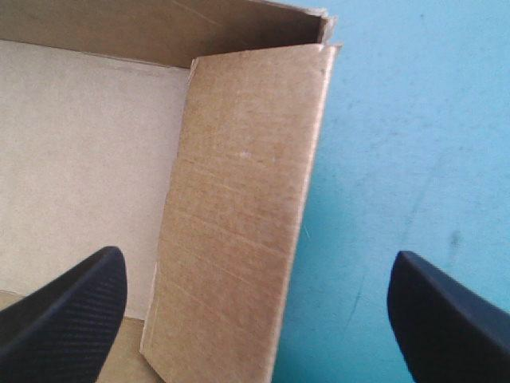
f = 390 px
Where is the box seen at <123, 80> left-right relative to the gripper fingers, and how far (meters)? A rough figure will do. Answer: left: 0.09
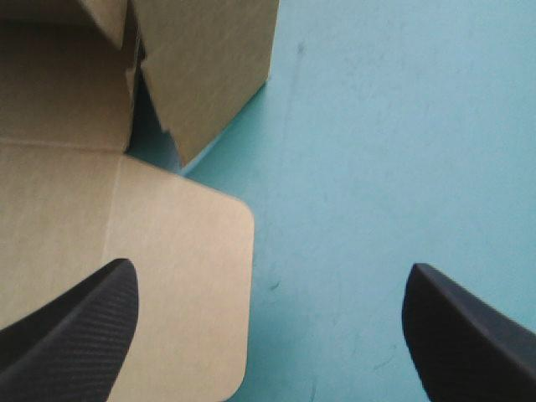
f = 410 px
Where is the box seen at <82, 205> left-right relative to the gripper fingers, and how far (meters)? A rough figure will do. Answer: left: 0.13
